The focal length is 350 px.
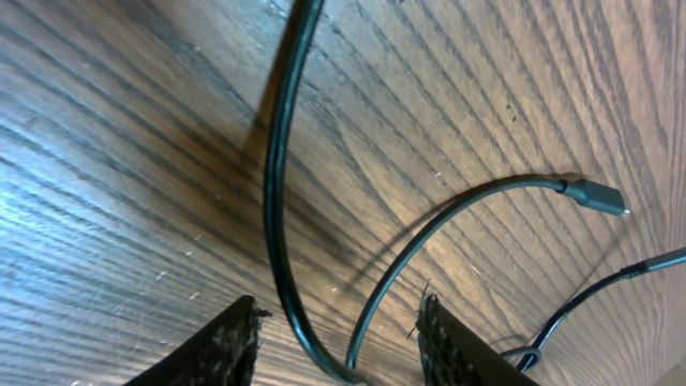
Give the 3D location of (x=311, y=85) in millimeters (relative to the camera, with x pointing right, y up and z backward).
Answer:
(-8, 27, -87)

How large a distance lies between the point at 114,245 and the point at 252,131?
0.147 feet

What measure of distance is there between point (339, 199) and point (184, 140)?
0.048m

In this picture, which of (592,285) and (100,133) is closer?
(100,133)

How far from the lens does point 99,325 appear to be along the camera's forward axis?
0.316ft

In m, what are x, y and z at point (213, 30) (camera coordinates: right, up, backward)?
(-0.027, 0.034, -0.072)

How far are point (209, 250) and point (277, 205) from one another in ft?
0.079

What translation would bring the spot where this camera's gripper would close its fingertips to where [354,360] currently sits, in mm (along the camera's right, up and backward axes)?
(5, -38, -54)

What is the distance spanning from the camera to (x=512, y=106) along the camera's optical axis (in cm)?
12.0

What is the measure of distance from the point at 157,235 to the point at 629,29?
172mm

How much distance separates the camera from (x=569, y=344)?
289 millimetres

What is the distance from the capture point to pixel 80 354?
9.8cm

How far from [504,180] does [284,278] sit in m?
0.094

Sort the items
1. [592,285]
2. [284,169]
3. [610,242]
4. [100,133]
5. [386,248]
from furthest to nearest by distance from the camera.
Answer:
[592,285] → [610,242] → [386,248] → [284,169] → [100,133]

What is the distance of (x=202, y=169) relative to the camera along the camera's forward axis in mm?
86

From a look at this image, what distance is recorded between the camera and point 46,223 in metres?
0.078

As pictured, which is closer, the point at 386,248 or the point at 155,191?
the point at 155,191

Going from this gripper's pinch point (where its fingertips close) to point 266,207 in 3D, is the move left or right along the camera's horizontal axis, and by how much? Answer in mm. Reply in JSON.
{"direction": "left", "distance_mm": 20}

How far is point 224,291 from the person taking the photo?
0.108 m

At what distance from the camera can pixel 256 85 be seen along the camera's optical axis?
82 mm

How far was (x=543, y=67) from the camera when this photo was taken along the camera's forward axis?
0.117 m

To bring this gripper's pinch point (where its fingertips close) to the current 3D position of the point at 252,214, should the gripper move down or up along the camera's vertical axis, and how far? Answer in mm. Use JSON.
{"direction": "up", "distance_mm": 28}

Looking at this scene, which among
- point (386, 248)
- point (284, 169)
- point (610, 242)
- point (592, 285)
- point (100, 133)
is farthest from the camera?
point (592, 285)

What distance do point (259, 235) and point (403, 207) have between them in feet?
0.166

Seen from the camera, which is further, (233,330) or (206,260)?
(206,260)

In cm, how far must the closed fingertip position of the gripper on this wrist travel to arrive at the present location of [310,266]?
2.7

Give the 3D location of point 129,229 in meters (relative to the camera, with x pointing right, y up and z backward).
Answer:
(-0.054, -0.009, -0.086)
